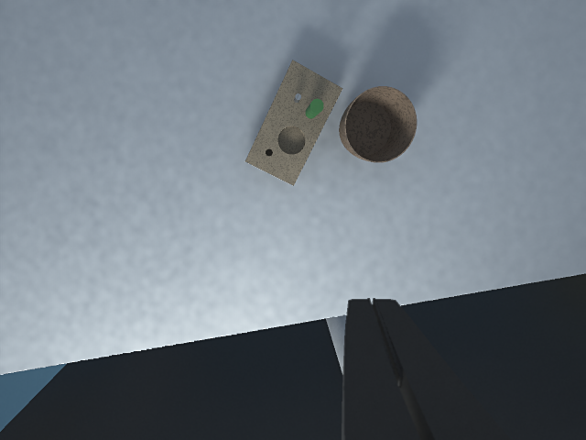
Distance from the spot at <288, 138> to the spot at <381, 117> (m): 0.133 metres
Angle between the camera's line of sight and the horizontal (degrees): 77°
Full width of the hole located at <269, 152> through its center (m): 0.009 metres
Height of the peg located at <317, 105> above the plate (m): 0.058 metres
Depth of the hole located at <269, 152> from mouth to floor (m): 0.017 metres
